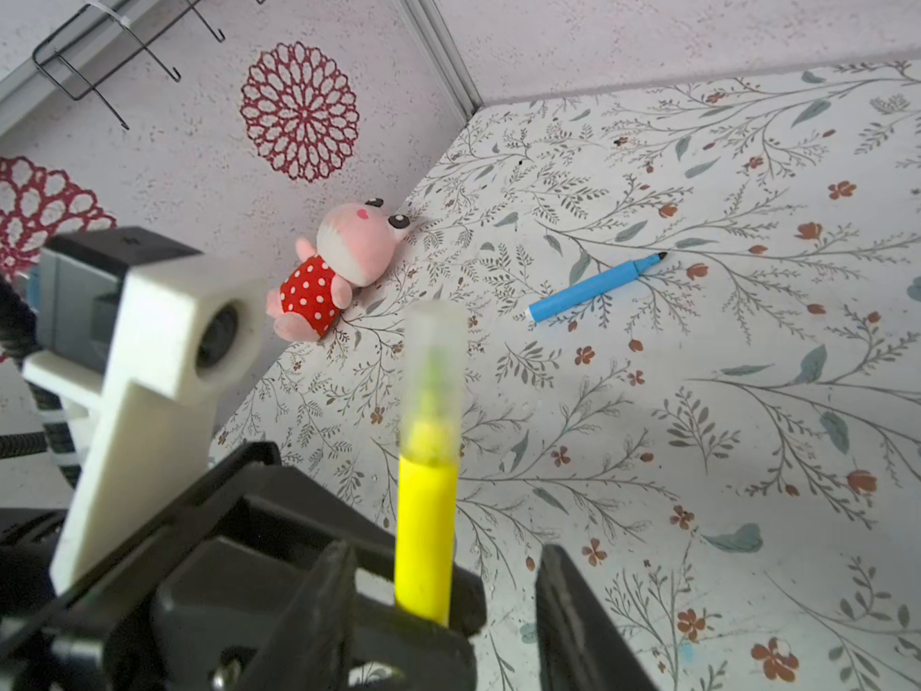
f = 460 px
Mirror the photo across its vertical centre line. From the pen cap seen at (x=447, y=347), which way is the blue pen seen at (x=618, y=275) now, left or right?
left
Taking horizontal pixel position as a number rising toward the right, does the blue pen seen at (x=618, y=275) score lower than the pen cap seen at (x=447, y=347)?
no
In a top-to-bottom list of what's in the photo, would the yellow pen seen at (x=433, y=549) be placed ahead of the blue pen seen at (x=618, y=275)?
no
